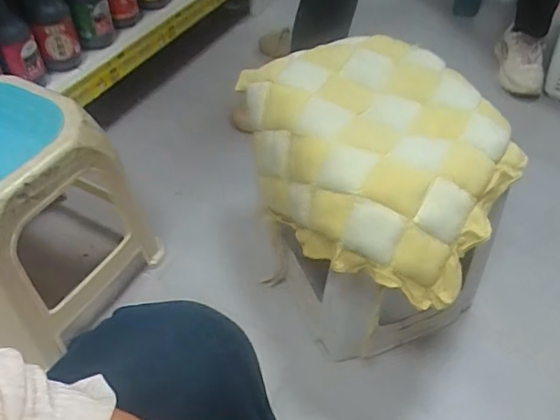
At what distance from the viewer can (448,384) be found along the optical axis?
82.1 cm

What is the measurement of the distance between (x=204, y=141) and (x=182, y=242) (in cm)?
25.3

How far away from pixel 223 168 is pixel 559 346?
0.780 metres

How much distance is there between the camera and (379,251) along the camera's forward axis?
24.03 inches

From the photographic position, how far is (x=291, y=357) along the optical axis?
0.846 metres

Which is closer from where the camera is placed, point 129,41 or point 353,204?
point 353,204

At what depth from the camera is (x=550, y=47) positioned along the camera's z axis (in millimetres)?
1305

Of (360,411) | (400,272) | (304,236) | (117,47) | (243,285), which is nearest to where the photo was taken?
(400,272)

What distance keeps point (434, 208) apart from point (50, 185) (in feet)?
1.650

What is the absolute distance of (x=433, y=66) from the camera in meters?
0.804

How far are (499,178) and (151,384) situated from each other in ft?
1.707

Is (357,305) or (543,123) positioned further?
(543,123)

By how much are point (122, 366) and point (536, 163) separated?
98.8 centimetres

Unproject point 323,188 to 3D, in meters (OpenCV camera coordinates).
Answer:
(0.056, -0.027, 0.664)

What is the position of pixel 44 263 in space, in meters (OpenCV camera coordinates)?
(-0.445, 0.101, 1.004)

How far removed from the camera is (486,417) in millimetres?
795

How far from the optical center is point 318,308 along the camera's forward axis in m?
0.827

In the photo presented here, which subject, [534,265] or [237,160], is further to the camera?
[237,160]

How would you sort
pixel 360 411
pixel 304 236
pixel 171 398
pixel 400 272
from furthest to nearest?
1. pixel 360 411
2. pixel 304 236
3. pixel 400 272
4. pixel 171 398

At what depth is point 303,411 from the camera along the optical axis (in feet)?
2.594

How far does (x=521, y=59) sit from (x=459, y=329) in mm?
799

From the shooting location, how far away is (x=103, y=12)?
1145 mm

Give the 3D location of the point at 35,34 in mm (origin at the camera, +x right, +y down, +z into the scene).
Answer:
(-479, -344, 1041)
